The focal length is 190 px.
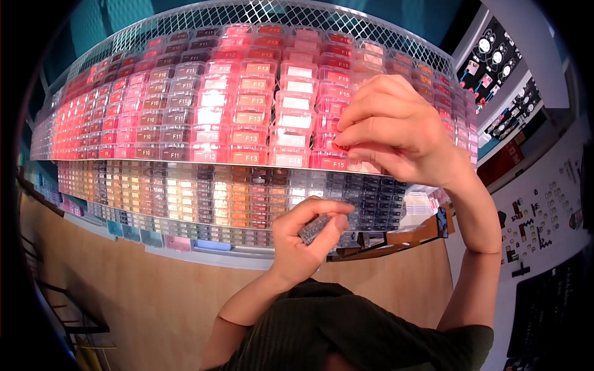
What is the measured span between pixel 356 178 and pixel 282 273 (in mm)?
293

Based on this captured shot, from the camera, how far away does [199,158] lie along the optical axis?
174 millimetres

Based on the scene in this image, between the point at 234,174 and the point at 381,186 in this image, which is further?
the point at 381,186

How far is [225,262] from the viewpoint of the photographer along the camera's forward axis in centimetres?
128.4

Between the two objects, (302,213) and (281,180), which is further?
(281,180)

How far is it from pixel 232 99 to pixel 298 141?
3.32 inches

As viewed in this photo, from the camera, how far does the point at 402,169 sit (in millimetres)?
160

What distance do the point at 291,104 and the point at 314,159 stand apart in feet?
0.208

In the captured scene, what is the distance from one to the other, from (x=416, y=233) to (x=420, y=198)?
20.6 cm

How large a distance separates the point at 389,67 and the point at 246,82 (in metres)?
0.184

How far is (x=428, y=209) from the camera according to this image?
1.952 ft

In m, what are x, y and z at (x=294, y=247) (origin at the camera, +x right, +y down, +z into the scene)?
(-0.014, 0.071, 0.206)

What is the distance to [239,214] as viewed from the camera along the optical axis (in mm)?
402

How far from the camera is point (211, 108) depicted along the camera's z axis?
0.174m

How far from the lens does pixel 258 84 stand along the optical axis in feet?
0.586

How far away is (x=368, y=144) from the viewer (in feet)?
0.581

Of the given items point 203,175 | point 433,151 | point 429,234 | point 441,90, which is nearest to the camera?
point 433,151

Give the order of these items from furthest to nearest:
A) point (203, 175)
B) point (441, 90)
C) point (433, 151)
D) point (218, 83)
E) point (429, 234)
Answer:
point (429, 234)
point (203, 175)
point (441, 90)
point (218, 83)
point (433, 151)

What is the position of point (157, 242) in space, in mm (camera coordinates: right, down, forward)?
(-756, 296, 708)

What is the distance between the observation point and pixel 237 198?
0.400 metres

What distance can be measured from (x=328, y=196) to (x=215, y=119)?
0.317 metres

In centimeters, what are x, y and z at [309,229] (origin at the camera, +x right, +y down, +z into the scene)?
(0.3, 5.4, 22.2)

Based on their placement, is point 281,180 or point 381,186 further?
point 381,186
